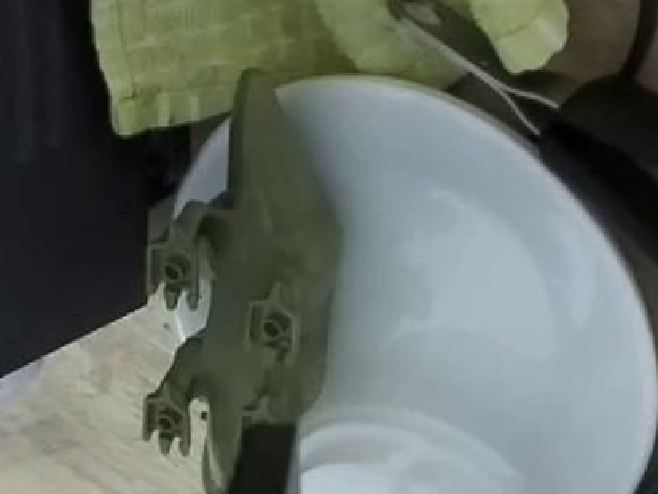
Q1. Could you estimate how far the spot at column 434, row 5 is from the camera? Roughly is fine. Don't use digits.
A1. thirty centimetres

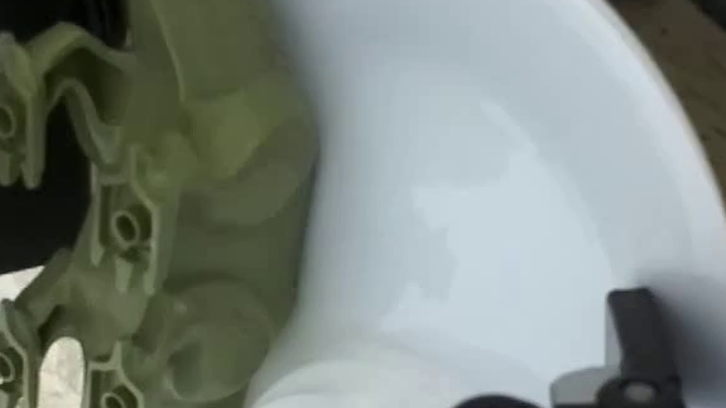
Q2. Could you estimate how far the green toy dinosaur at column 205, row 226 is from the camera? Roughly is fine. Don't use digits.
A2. eighteen centimetres

